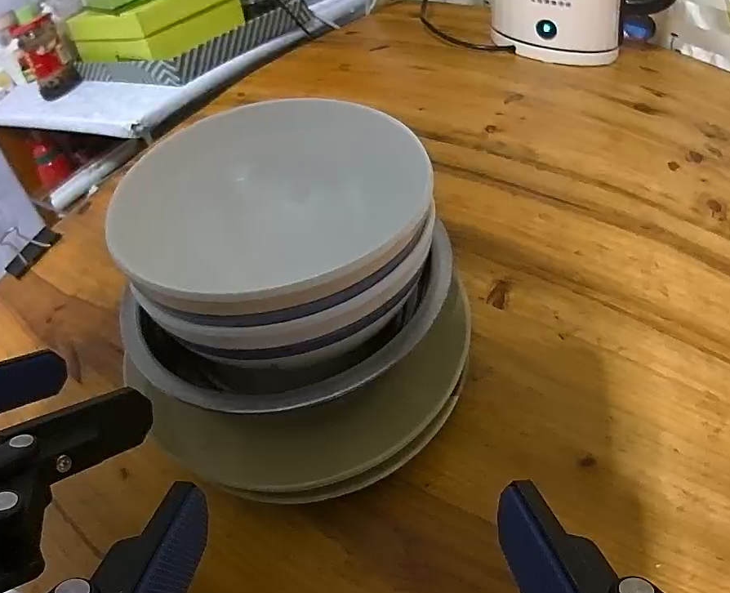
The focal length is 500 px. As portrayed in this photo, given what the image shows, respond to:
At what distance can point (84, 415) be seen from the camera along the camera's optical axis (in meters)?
0.123

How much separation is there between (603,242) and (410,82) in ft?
0.813

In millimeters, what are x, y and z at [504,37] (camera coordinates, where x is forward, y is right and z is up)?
(468, 146, 276)

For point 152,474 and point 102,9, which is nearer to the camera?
point 152,474

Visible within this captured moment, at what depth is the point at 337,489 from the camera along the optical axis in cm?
16.7

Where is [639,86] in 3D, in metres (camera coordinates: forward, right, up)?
(0.409, 0.267, 0.213)

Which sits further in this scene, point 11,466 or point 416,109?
point 416,109

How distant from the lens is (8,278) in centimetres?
32.3

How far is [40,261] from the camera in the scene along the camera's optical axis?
1.077 ft

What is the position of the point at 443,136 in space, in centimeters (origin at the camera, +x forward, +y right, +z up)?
(35.3, 5.8, 11.8)

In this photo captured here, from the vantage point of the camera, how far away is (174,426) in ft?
0.583

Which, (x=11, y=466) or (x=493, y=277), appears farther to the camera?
(x=493, y=277)

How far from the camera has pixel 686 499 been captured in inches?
6.41

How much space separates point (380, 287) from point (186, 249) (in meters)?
0.063

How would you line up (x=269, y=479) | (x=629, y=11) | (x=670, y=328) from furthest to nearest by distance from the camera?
(x=629, y=11), (x=670, y=328), (x=269, y=479)

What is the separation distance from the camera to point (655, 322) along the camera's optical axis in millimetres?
224

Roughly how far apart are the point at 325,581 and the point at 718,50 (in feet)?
2.231

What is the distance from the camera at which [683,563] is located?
14.6cm

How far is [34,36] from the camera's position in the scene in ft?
1.784

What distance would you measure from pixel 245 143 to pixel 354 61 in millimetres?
341

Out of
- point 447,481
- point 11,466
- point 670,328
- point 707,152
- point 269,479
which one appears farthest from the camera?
point 707,152

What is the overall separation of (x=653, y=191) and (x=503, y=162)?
0.106m

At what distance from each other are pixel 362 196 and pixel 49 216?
3.755ft
